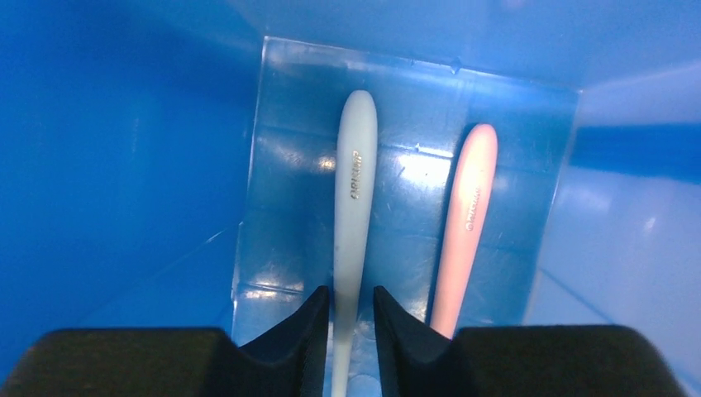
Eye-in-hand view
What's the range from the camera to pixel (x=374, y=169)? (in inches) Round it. Around 5 inches.
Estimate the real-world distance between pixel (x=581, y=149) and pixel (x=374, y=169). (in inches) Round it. Around 3 inches.
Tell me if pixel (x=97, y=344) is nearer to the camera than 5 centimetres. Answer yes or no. Yes.
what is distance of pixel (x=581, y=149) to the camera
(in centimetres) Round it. Around 14 centimetres.
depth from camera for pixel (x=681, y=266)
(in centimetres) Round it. Around 9 centimetres.
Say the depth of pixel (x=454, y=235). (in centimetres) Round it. Around 14 centimetres.
